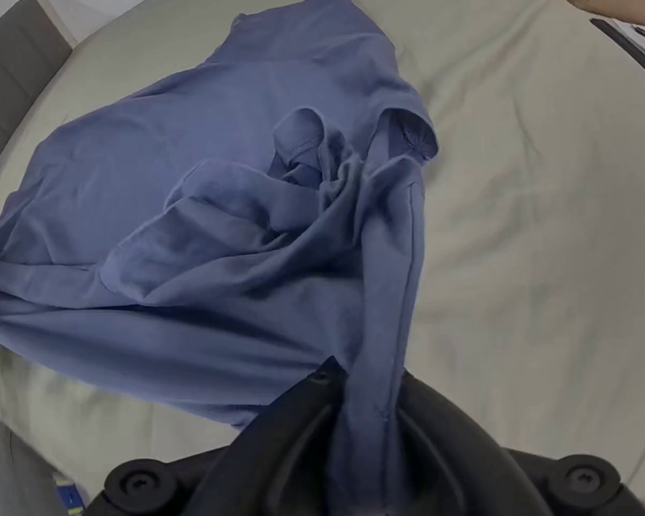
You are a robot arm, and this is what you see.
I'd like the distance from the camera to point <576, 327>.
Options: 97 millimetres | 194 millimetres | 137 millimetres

137 millimetres

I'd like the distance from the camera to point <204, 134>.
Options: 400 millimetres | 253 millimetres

253 millimetres

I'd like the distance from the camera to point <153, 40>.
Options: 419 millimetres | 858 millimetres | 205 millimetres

419 millimetres

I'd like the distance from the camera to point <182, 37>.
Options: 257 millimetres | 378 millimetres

378 millimetres

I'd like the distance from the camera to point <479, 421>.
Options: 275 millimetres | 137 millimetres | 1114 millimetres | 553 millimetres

137 millimetres

